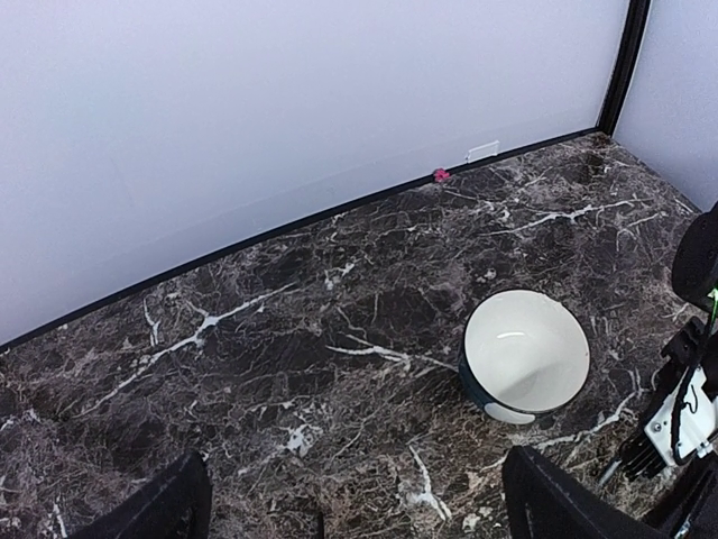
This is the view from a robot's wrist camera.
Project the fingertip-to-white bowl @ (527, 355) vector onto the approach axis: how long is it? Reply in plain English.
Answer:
20 centimetres forward.
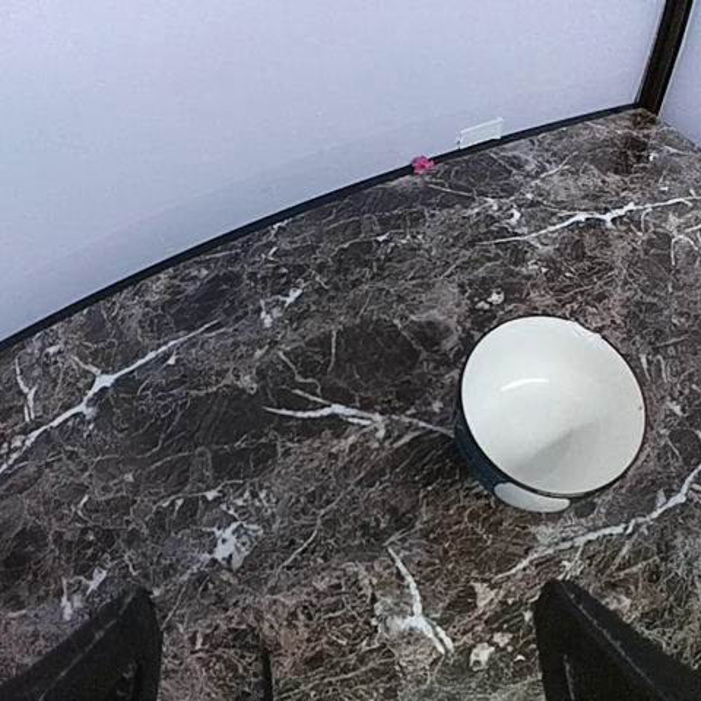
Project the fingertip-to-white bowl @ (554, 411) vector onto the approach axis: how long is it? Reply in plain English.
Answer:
20 centimetres forward.
